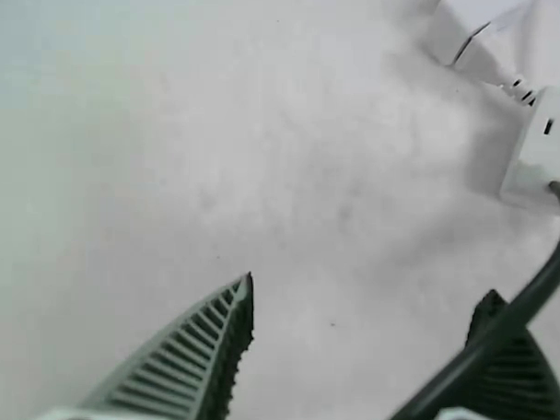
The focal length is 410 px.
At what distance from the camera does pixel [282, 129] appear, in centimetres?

~21 centimetres

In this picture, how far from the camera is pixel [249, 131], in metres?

~0.21 metres

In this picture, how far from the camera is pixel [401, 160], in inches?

~8 inches

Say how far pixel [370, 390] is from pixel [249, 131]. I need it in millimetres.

~131 millimetres

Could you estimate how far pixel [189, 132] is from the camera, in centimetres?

~21 centimetres

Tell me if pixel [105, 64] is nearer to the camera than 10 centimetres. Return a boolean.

false

